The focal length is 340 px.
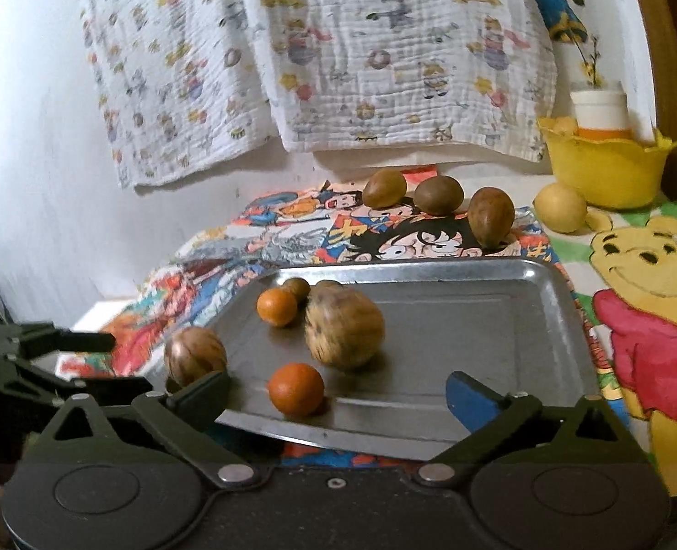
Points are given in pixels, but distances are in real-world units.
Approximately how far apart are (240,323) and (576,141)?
0.42 metres

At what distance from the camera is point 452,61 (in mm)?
420

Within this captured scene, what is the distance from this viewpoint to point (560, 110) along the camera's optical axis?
409 millimetres

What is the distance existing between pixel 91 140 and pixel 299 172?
0.66 metres

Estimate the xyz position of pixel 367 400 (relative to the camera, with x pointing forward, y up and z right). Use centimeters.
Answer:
(19.9, -7.7, 1.8)

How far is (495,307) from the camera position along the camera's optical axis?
9.57 inches

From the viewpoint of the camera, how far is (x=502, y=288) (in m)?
0.26

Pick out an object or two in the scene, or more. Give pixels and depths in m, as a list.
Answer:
- orange (295, 390): 0.188 m
- tray (539, 274): 0.249 m

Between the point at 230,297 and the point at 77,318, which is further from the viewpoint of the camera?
the point at 77,318

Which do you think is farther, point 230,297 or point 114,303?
point 114,303

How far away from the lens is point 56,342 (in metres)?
0.20

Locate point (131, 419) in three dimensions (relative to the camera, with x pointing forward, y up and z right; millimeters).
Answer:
(69, -36, -52)

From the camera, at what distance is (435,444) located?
0.14m

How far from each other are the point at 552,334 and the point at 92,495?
9.51 inches

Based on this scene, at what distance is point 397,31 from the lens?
0.42 m

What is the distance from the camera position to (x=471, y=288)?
0.27m

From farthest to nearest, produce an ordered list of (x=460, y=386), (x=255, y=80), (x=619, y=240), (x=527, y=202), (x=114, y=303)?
(x=114, y=303)
(x=255, y=80)
(x=527, y=202)
(x=619, y=240)
(x=460, y=386)

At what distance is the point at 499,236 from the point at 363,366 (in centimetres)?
19.8
